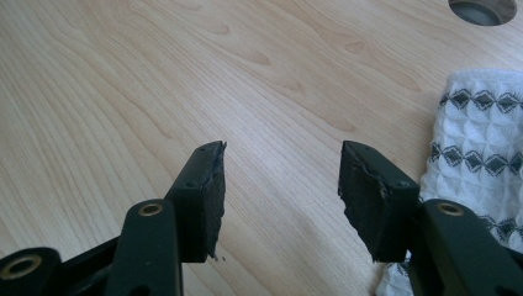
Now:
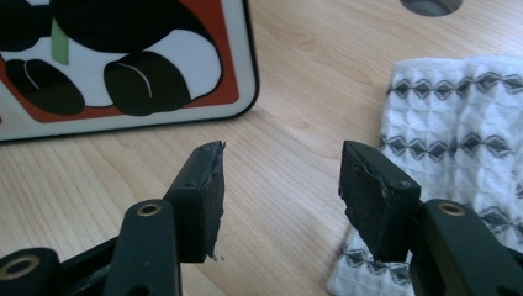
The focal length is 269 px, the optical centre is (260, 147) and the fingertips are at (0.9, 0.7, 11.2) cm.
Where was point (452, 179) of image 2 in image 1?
[515, 195]
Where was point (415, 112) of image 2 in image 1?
[473, 124]
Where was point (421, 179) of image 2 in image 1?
[476, 192]
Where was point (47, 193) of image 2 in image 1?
[88, 178]
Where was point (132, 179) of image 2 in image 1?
[174, 170]
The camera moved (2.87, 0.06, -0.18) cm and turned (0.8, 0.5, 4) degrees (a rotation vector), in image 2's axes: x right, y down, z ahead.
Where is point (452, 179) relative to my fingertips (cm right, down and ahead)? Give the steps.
Match in image 1: (515, 195)
Lens distortion: small
Without the rotation = (515, 195) rotated by (-0.8, -0.5, -4) degrees = (514, 181)
Shift in x = 514 − 452 = 62 px
Pixels from centre = 514 − 260 = 254 px
Depth = (focal length × move right − pixels from centre × move ahead) ÷ shift = (269 × 2.87 − 254 × (-0.18)) ÷ 62 = (772.03 − (-45.72)) ÷ 62 = 817.75 ÷ 62 = 13.2 cm
Right of the camera = (x − centre x) × depth ÷ focal length = (452 − 260) × 13.2 ÷ 269 = 9.4 cm
Down from the camera = (y − centre y) × depth ÷ focal length = (179 − 147) × 13.2 ÷ 269 = 1.6 cm
From the fingertips = (right, down, depth) − fingertips = (9.4, 1.6, 13.2) − (0.9, 0.7, 11.2) = (8.5, 0.9, 2.0) cm
Between the fingers? no
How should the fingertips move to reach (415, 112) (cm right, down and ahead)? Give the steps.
Match in image 1: (473, 124)
Lens distortion: small
Without the rotation = (473, 124) rotated by (-0.8, -0.5, -4) degrees = (467, 113)
Shift in x = 467 − 415 = 52 px
Pixels from centre = 467 − 260 = 207 px
Depth = (focal length × move right − pixels from centre × move ahead) ÷ shift = (269 × 2.87 − 207 × (-0.18)) ÷ 52 = (772.03 − (-37.26)) ÷ 52 = 809.29 ÷ 52 = 15.6 cm
Right of the camera = (x − centre x) × depth ÷ focal length = (415 − 260) × 15.6 ÷ 269 = 9.0 cm
Down from the camera = (y − centre y) × depth ÷ focal length = (112 − 147) × 15.6 ÷ 269 = -2.0 cm
From the fingertips = (right, down, depth) − fingertips = (9.0, -2.0, 15.6) − (0.9, 0.7, 11.2) = (8.1, -2.7, 4.4) cm
Between the fingers? no
